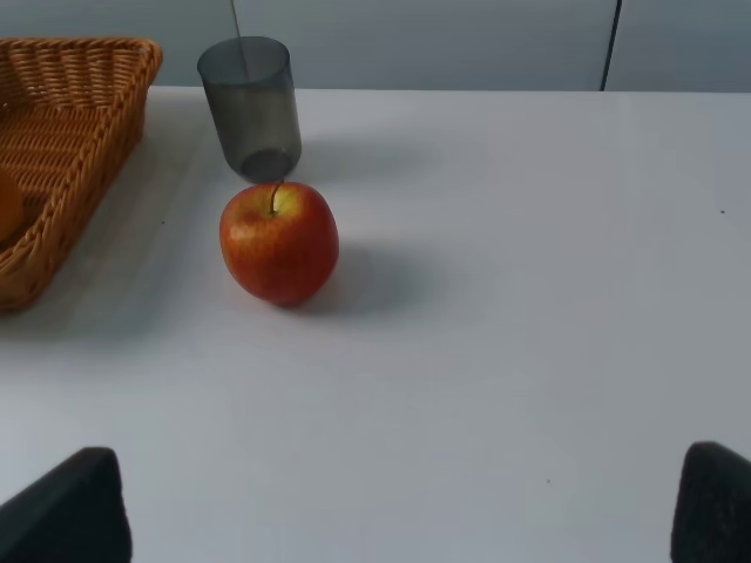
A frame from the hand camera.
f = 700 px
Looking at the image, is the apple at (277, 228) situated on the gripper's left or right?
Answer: Left
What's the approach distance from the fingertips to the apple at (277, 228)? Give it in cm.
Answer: 32.2 centimetres
